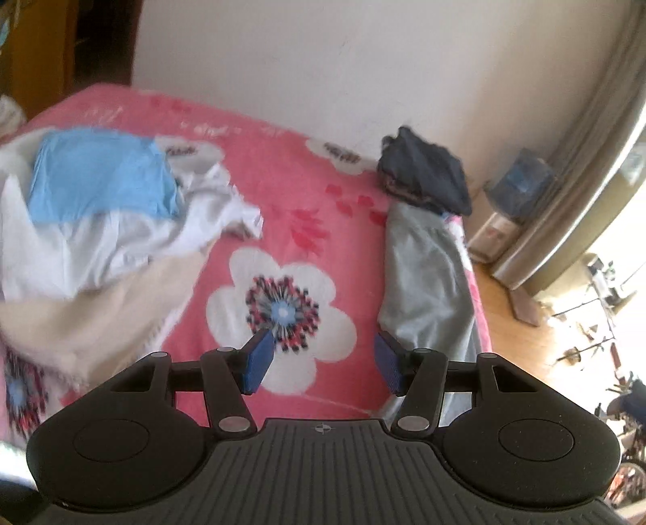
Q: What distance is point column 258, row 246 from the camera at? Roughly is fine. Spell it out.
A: five hundred thirty-five millimetres
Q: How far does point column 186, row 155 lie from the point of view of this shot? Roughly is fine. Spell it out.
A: six hundred seventeen millimetres
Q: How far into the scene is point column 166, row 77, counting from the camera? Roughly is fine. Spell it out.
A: one thousand two hundred sixty-seven millimetres
